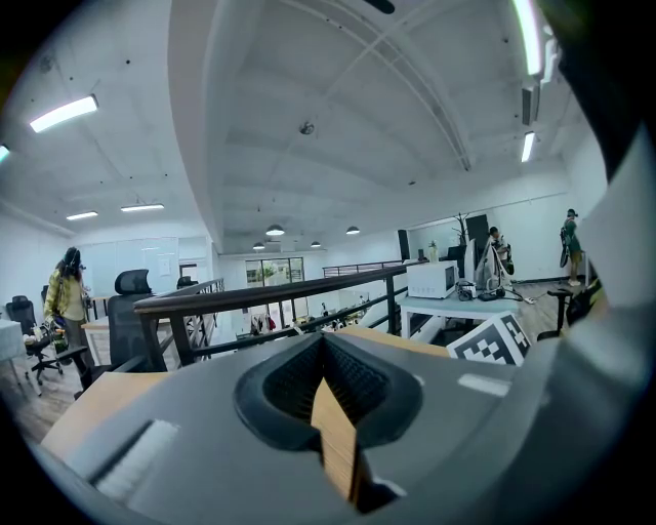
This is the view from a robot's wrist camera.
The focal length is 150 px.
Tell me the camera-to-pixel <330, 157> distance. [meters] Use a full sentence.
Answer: Looking through the camera, pixel <330, 157> is about 3.43 meters away.
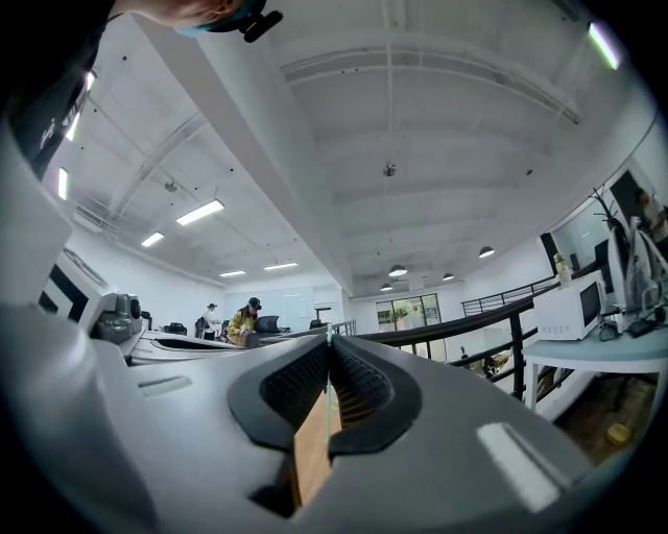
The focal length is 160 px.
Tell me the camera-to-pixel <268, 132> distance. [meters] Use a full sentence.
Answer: Looking through the camera, pixel <268, 132> is about 0.99 meters away.
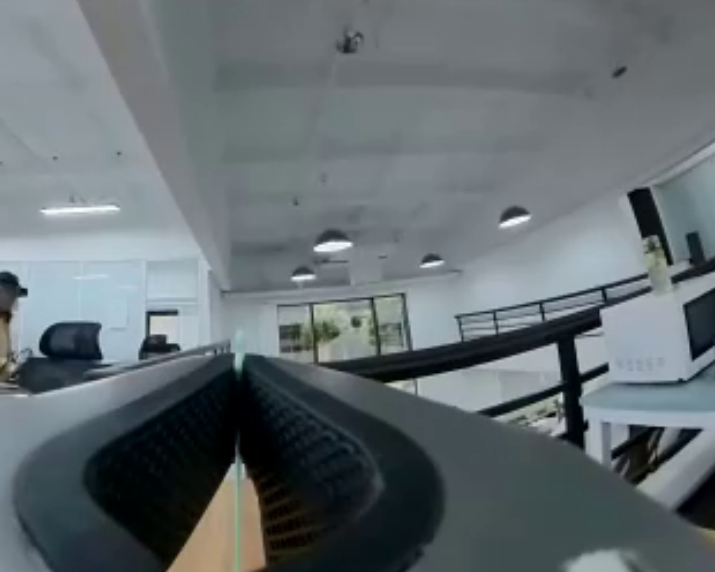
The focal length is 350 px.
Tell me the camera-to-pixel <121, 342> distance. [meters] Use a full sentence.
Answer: Looking through the camera, pixel <121, 342> is about 4.83 meters away.
